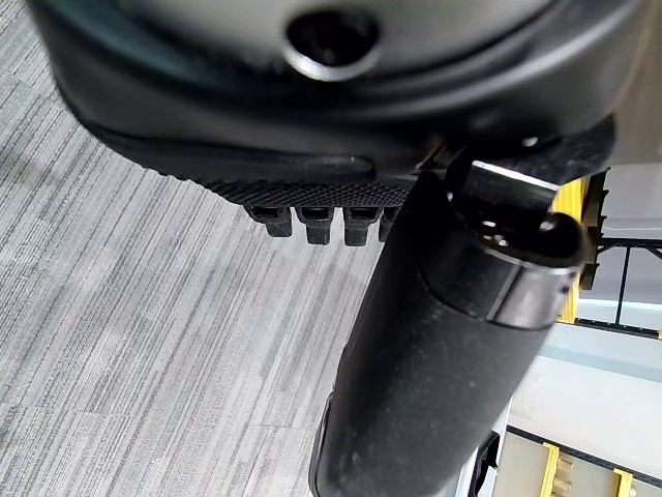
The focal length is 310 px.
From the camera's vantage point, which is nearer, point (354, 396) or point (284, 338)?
point (354, 396)

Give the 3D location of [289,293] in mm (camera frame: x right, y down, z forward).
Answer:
(-170, 95, 934)

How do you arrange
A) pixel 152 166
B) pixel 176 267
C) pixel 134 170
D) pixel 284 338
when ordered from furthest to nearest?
pixel 284 338
pixel 176 267
pixel 134 170
pixel 152 166

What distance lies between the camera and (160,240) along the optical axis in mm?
632

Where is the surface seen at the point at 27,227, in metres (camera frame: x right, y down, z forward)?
(-0.490, -0.053, 0.477)

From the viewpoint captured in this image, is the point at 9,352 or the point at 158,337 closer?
the point at 9,352

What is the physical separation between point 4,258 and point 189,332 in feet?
1.108

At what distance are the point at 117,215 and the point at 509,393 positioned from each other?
2.221ft

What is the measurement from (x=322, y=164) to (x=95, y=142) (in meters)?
0.649

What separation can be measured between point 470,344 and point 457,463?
0.042 m

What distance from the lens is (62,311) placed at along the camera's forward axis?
1.711 feet

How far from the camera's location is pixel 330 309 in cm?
109.4

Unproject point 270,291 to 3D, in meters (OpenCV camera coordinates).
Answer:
(-0.212, 0.083, 0.876)

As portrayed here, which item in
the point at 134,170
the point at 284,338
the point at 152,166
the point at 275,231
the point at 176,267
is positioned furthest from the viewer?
the point at 284,338

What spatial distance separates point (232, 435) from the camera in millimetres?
843

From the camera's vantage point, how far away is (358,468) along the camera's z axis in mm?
94

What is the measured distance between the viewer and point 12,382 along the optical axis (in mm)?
482

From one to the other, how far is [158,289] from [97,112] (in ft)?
2.230

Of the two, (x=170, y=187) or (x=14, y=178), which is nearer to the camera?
(x=14, y=178)

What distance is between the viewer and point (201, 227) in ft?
2.275

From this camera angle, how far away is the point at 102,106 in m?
0.056

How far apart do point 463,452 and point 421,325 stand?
4.3cm

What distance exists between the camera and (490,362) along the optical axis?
7.1cm
